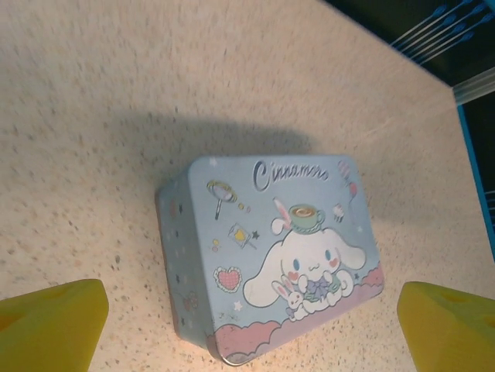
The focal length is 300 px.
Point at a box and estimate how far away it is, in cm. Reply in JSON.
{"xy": [271, 252], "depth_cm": 20.7}
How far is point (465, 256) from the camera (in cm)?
53.4
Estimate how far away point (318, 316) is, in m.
0.216
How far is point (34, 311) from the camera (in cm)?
7.0
